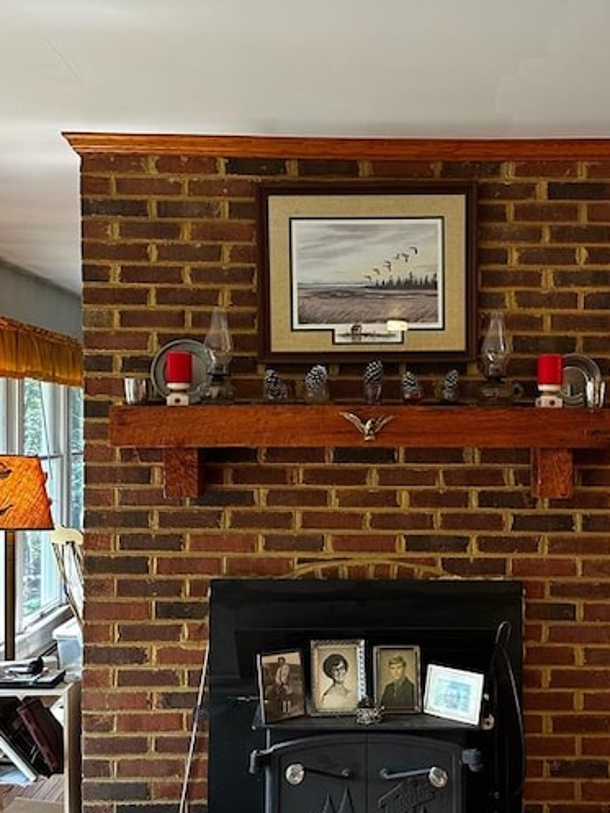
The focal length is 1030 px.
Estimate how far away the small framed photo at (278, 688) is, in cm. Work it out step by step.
Opposite edges: (278, 653), (278, 723)
Real span ~ 19.9 cm
Span in pixels = 723 - 653 = 70 px
Distance = focal length * real span / span in pixels = 1030 * 19.9 / 70 = 292.8 cm
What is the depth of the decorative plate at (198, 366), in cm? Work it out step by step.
Opposite edges: (149, 369), (212, 369)
Real span ~ 18.0 cm
Span in pixels = 212 - 149 = 63 px
Distance = focal length * real span / span in pixels = 1030 * 18.0 / 63 = 294.3 cm
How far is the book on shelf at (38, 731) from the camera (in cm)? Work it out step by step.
Opposite edges: (30, 697), (59, 774)
Real span ~ 25.9 cm
Span in pixels = sqrt((59 - 30)**2 + (774 - 697)**2) = 82 px
Distance = focal length * real span / span in pixels = 1030 * 25.9 / 82 = 325.3 cm
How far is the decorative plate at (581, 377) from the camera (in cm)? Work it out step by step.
Opposite edges: (584, 355), (584, 407)
Real span ~ 14.9 cm
Span in pixels = 407 - 355 = 52 px
Distance = focal length * real span / span in pixels = 1030 * 14.9 / 52 = 295.1 cm
